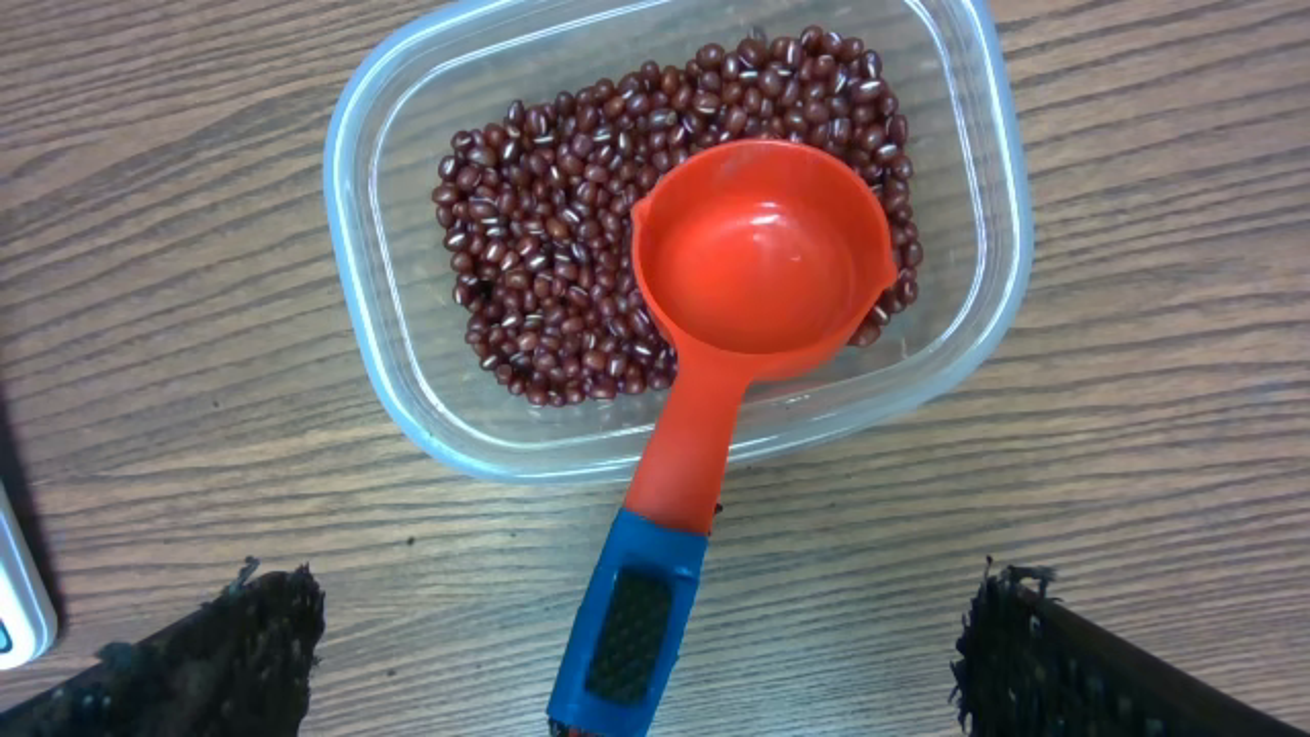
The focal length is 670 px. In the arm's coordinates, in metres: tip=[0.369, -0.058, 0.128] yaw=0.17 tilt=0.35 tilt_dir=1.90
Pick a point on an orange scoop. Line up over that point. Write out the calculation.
Orange scoop: at (762, 238)
Where the gripper would land: (663, 504)
Gap right in the picture ≈ 0.026 m
Gap up in the picture ≈ 0.063 m
Picture right, in the arm's axes = (cos(yaw), sin(yaw)) = (cos(0.17), sin(0.17)) = (0.986, 0.169)
Picture up, in the arm's axes = (-sin(yaw), cos(yaw)) = (-0.169, 0.986)
Move = gap right * picture right + gap up * picture up = 0.026 * (0.986, 0.169) + 0.063 * (-0.169, 0.986) = (0.015, 0.067) m
New position = tip + move = (0.369, -0.058) + (0.015, 0.067) = (0.384, 0.009) m
Length of the move = sqrt(0.015^2 + 0.067^2) = 0.069 m
Lined up before moving (within 0.02 m)? 0.069 >= 0.02, so no
